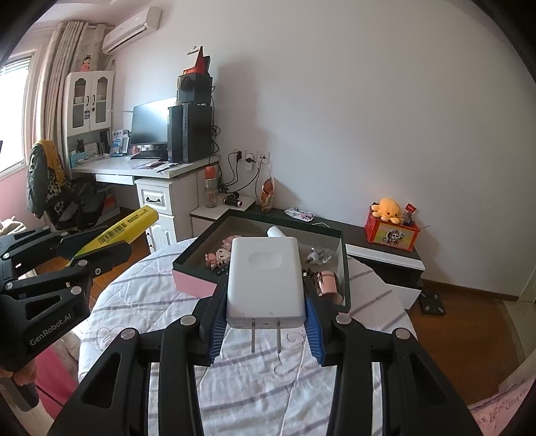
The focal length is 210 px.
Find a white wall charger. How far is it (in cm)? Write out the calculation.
Pixel: (265, 282)
Opposite edges: (227, 294), (302, 287)
Size in pixels = sqrt((302 - 227)^2 + (294 - 287)^2) = 75 px
Actual size: about 3.8 cm
Depth = focal length * actual size / size in pixels = 210 * 3.8 / 75 = 10.6 cm
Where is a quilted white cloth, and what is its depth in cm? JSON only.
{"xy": [255, 386], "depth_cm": 19.7}
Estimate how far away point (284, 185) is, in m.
1.364
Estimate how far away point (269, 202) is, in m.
1.369
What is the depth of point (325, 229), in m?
0.454
